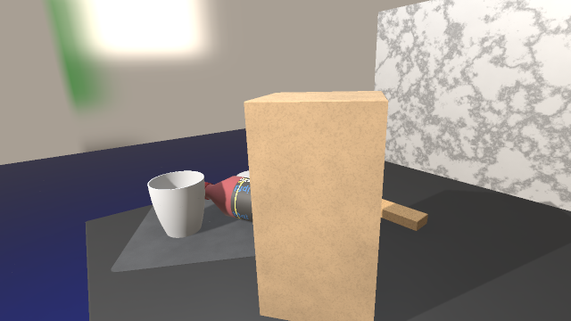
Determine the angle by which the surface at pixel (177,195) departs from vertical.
3 degrees
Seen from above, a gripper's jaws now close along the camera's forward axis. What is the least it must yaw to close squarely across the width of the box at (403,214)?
49 degrees
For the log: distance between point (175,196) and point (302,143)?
253 mm
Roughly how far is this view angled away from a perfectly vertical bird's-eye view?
73 degrees
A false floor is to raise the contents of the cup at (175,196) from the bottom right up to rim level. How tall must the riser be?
79 mm
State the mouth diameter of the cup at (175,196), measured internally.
78 mm
